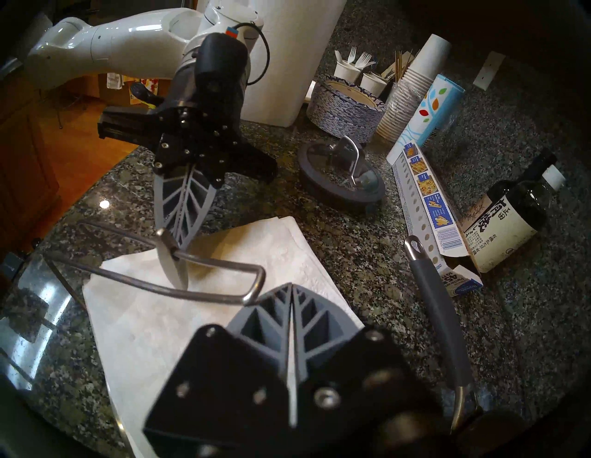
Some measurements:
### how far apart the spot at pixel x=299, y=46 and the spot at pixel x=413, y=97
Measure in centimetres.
Just about 34.6 cm.

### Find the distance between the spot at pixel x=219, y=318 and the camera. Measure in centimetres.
It's about 18.0 cm away.

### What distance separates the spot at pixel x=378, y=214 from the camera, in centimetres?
That's 36.1 cm.

